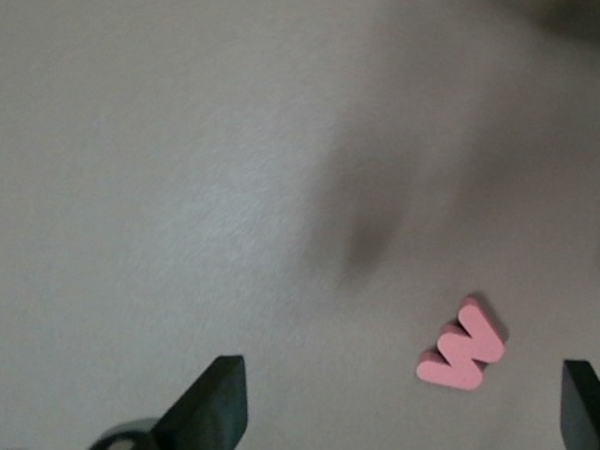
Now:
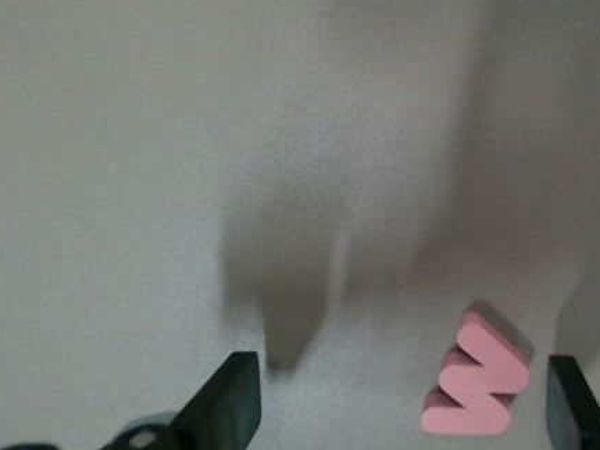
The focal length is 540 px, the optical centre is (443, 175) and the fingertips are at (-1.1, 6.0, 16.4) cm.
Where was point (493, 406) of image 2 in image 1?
[472, 368]
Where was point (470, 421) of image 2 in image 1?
[452, 376]
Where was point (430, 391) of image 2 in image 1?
[427, 349]
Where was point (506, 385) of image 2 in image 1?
[485, 354]
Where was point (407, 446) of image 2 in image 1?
[400, 386]
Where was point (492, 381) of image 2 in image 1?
[476, 349]
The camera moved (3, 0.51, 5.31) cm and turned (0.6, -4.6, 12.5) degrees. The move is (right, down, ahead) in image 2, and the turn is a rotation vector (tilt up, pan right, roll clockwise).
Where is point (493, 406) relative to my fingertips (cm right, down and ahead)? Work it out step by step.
In image 1: (472, 368)
Lens distortion: small
Corrected for the turn = (472, 368) rotated by (-0.6, 4.6, -12.5) degrees = (558, 361)
Shift in x = 558 - 493 = 65 px
Pixels from centre = 558 - 443 = 115 px
Depth = (focal length * move right - pixels from centre * move ahead) / shift = (540 * 3 - 115 * 5.31) / 65 = (1620 - 610.65) / 65 = 1009.35 / 65 = 15.5 cm
Right of the camera = (x - centre x) * depth / focal length = (493 - 443) * 15.5 / 540 = 1.4 cm
Down from the camera = (y - centre y) * depth / focal length = (406 - 175) * 15.5 / 540 = 6.6 cm
From the fingertips = (right, down, depth) - fingertips = (1.4, 6.6, 15.5) - (-1.1, 6.0, 16.4) = (2.5, 0.6, -0.9) cm
If I closed now, would that point be between the fingertips? maybe
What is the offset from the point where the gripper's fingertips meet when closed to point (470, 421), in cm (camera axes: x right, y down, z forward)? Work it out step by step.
In image 1: (452, 376)
Lens distortion: small
Corrected for the turn = (452, 376) rotated by (-0.6, 4.6, -12.5) degrees = (540, 372)
Shift in x = 540 - 470 = 70 px
Pixels from centre = 540 - 443 = 97 px
Depth = (focal length * move right - pixels from centre * move ahead) / shift = (540 * 3 - 97 * 5.31) / 70 = (1620 - 515.07) / 70 = 1104.93 / 70 = 15.8 cm
Right of the camera = (x - centre x) * depth / focal length = (470 - 443) * 15.8 / 540 = 0.8 cm
Down from the camera = (y - centre y) * depth / focal length = (421 - 175) * 15.8 / 540 = 7.2 cm
From the fingertips = (right, down, depth) - fingertips = (0.8, 7.2, 15.8) - (-1.1, 6.0, 16.4) = (1.9, 1.2, -0.6) cm
If I closed now, would that point be between the fingertips? maybe
